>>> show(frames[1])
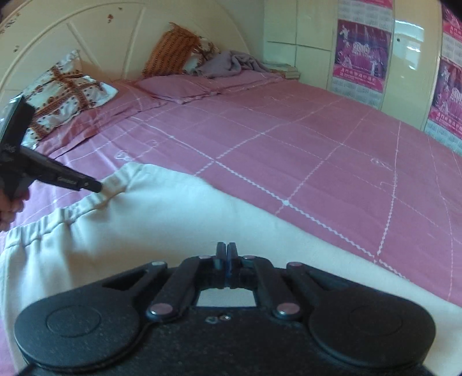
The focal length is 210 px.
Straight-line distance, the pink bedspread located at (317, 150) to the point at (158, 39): 97.0 centimeters.
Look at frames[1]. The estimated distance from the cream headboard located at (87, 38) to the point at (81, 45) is 4.1 centimeters.
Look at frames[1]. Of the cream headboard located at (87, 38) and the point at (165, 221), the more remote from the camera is the cream headboard located at (87, 38).
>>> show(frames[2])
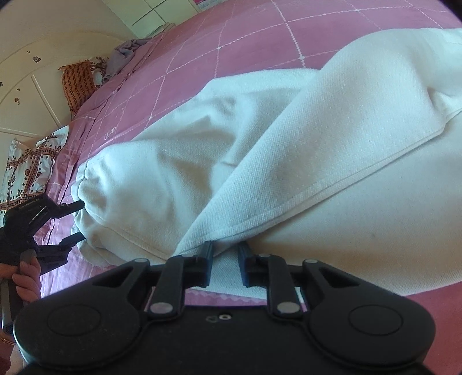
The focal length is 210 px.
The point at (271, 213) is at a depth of 13.4 centimeters.
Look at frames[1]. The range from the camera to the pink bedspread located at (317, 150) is 41.6 centimeters.
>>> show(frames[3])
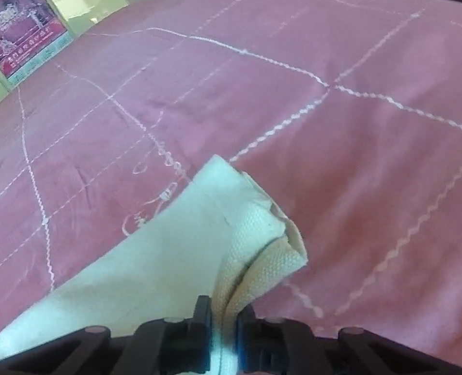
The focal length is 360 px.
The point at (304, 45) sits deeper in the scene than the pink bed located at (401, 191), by 15.2 centimeters.
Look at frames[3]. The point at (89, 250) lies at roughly 25.6 centimeters from the camera.
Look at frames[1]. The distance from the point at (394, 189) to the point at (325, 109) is 44.2 centimeters.
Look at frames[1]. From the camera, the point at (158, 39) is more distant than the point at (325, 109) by 17.2 centimeters.
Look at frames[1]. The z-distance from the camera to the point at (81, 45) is 58.7 centimeters.
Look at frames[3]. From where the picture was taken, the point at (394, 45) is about 28.3 centimeters away.
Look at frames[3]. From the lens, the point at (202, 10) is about 54.7 centimeters away.
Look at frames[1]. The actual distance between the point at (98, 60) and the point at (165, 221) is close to 92.8 centimeters.
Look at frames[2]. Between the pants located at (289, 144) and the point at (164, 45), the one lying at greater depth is the point at (164, 45).
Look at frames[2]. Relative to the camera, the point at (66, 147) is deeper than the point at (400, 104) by 51.1 centimeters.
